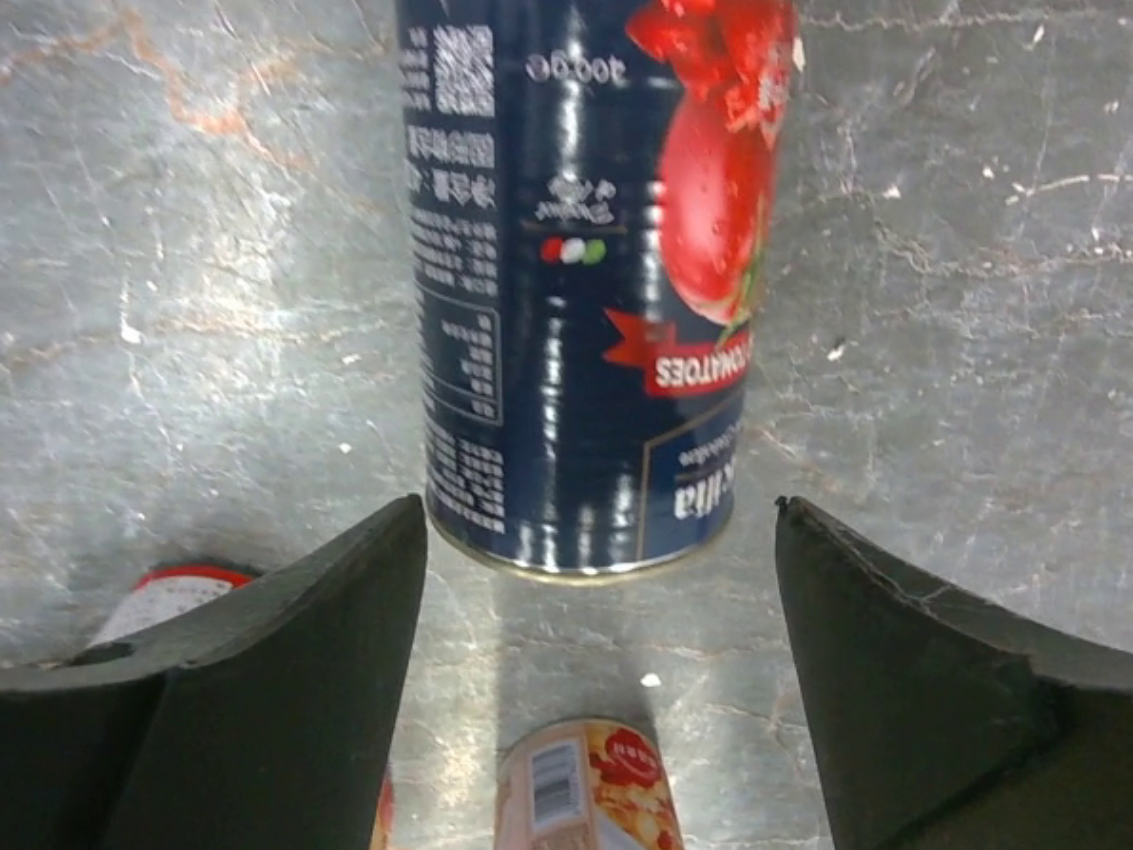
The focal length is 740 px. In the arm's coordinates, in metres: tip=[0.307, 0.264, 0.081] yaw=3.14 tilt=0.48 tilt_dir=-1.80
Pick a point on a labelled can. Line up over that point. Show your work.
Labelled can: pixel (584, 812)
Where the gripper would land: (599, 523)
Offset right in the image ≈ -0.001 m
Offset up in the image ≈ -0.131 m
Image right, in the arm's axes = (cos(yaw), sin(yaw)) = (cos(3.14), sin(3.14)) = (-1.000, 0.002)
Image up, in the arm's axes = (-sin(yaw), cos(yaw)) = (-0.002, -1.000)
Move = offset right · image right + offset up · image up = -0.001 · (-1.000, 0.002) + (-0.131) · (-0.002, -1.000) = (0.001, 0.131) m
New position = tip + move = (0.307, 0.264) + (0.001, 0.131) = (0.308, 0.395) m
Distance to move = √(0.001² + 0.131²) = 0.131 m
Lined up to begin with (within 0.02 m)? 0.131 ≥ 0.02, so no
